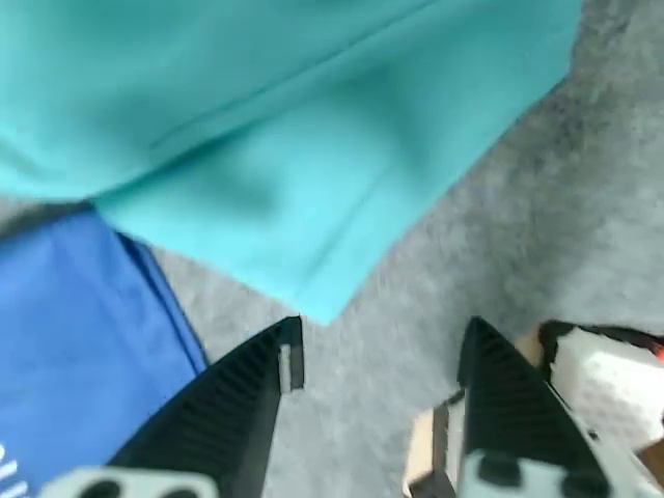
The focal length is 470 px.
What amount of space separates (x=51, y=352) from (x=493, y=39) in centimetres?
16.6

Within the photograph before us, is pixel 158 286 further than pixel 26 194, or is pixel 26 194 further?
pixel 158 286

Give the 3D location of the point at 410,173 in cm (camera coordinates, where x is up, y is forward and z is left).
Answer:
(2.4, 14.7, -2.5)

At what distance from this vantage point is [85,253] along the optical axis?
13.1 centimetres

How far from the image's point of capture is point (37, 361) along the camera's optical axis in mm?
152

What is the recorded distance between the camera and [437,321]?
0.182 metres

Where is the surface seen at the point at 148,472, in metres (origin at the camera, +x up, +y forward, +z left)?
(-0.036, 0.076, 0.029)

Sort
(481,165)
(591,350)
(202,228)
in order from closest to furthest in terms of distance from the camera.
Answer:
(202,228), (481,165), (591,350)

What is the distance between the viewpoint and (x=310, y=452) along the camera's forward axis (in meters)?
0.208

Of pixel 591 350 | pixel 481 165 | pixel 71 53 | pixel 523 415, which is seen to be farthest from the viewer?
pixel 591 350

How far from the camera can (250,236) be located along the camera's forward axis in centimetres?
14.0

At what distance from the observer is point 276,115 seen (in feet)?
0.431

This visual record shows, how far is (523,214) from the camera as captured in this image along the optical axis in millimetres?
167

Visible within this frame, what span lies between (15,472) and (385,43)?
19.3 centimetres

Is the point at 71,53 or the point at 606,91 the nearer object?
the point at 71,53

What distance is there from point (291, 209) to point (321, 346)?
60 mm

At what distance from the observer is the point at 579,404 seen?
20.0 cm

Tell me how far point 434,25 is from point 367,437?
6.42 inches

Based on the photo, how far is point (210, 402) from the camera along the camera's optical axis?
0.096m

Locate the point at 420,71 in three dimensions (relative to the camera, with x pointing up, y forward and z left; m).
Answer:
(0.051, 0.135, -0.026)

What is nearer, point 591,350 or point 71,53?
point 71,53

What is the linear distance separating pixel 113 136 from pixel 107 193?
0.017 meters

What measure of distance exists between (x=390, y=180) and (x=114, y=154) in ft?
0.257
